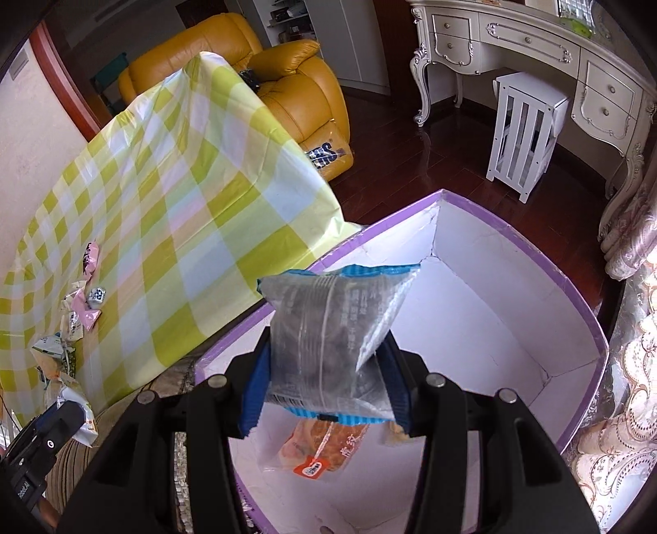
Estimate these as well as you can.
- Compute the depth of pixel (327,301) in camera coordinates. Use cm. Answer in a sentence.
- As far as I can tell, pixel (327,301) is 10.0 centimetres from the camera.
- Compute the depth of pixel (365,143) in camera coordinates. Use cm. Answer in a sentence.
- As far as I can tell, pixel (365,143) is 126.7 centimetres from the camera.
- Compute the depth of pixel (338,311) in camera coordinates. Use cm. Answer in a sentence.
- As far as I can tell, pixel (338,311) is 9.7 centimetres from the camera.
